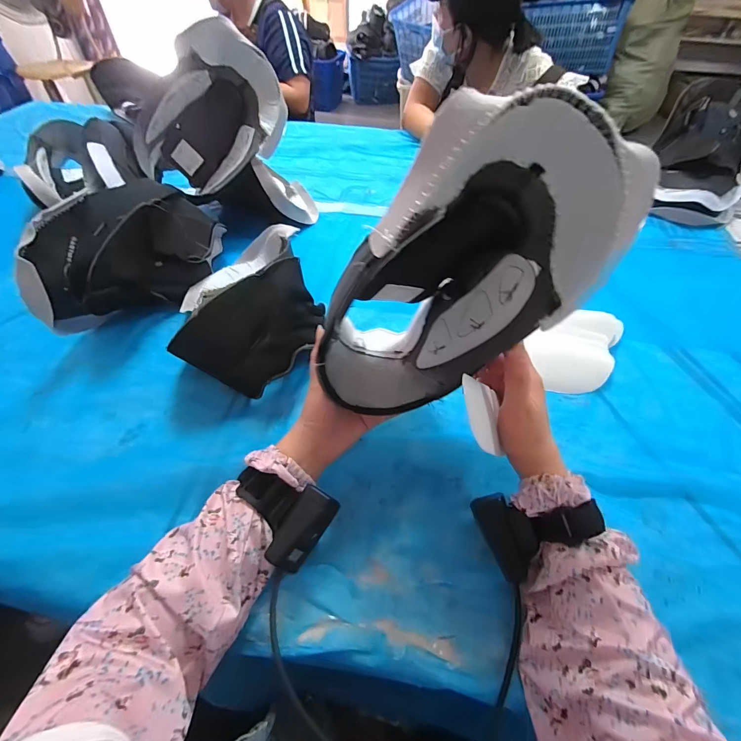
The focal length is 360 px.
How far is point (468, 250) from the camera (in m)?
0.244
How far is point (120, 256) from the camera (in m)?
0.459
